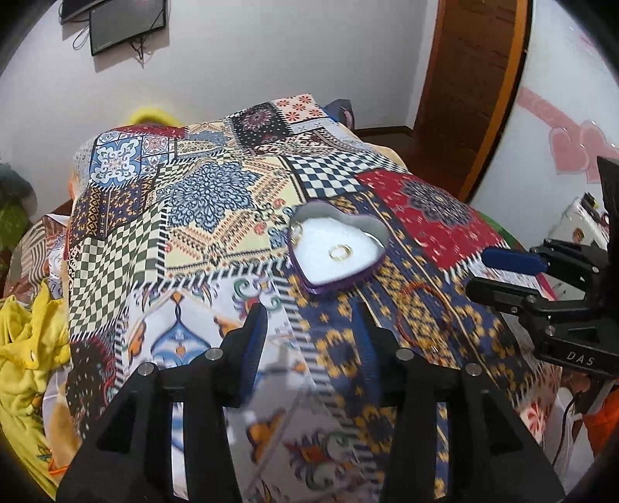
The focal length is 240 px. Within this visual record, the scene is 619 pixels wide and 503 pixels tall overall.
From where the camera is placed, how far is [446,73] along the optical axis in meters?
1.261

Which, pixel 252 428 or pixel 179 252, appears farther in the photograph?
pixel 179 252

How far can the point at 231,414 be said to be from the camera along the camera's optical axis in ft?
0.408

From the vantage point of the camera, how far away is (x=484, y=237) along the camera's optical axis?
26.1 centimetres

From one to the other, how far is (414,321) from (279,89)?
4.797ft

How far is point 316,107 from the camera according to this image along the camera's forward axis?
641 mm

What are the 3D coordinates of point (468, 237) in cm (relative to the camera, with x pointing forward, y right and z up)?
(25.4, 20.0, 1.5)

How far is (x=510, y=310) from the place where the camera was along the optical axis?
10.3 centimetres

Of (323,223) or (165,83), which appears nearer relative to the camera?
(323,223)

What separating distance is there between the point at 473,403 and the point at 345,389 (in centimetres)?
12.7

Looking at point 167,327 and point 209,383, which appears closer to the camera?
point 209,383

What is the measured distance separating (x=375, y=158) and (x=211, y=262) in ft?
1.201

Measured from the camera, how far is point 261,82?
43.44 inches

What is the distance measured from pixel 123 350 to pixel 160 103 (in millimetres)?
1285

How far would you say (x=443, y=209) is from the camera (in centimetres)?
28.6

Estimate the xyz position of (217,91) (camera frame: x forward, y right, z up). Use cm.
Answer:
(101.9, -51.0, 86.5)

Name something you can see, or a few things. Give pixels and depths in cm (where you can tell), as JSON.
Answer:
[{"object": "wooden door", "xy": [472, 77], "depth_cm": 108.6}, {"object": "thin red bracelet", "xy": [418, 306]}, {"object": "purple heart-shaped box", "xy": [333, 285], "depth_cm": 19.4}]

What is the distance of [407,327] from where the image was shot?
0.618 ft
